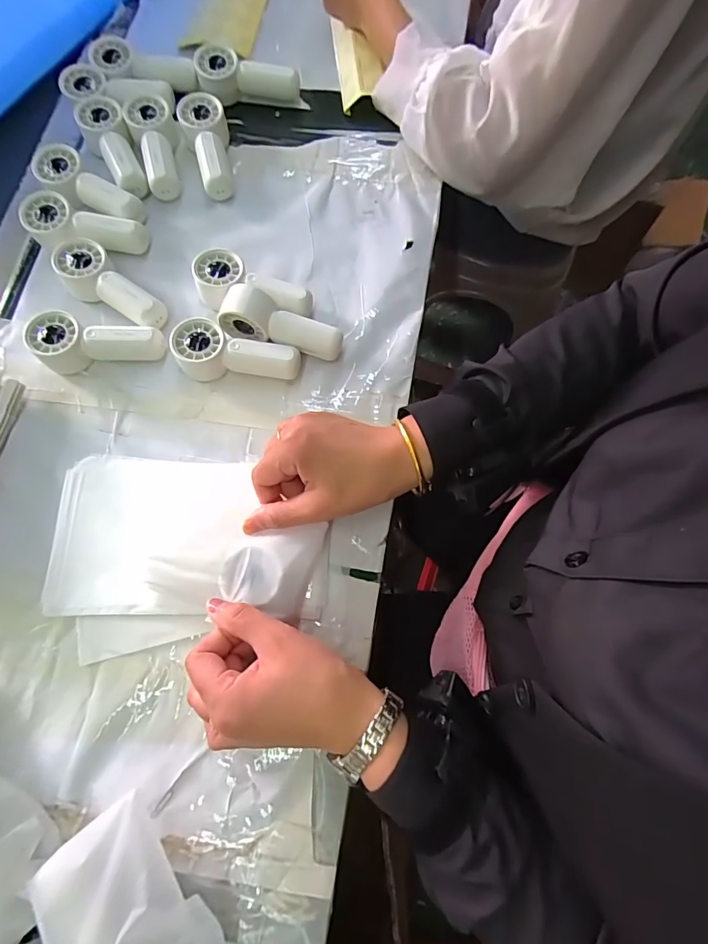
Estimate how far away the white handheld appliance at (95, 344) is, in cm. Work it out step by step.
Edges: (22, 333), (162, 358)
Real size ≈ 12.9 cm
Apparent size = √((162 − 22)² + (358 − 333)²) = 142 px
Focal length ≈ 450 px
Depth = focal length × real size / apparent size = 450 × 12.9 / 142 = 40.9 cm
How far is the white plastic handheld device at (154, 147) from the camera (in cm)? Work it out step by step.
Edges: (142, 95), (177, 197)
Real size ≈ 11.3 cm
Apparent size = √((177 − 142)² + (197 − 95)²) = 108 px
Depth = focal length × real size / apparent size = 450 × 11.3 / 108 = 47.1 cm
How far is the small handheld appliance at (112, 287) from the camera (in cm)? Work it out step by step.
Edges: (66, 242), (159, 329)
Real size ≈ 12.0 cm
Apparent size = √((159 − 66)² + (329 − 242)²) = 127 px
Depth = focal length × real size / apparent size = 450 × 12.0 / 127 = 42.5 cm
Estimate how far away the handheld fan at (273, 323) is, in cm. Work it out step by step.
Edges: (220, 307), (343, 337)
Real size ≈ 11.4 cm
Apparent size = √((343 − 220)² + (337 − 307)²) = 127 px
Depth = focal length × real size / apparent size = 450 × 11.4 / 127 = 40.4 cm
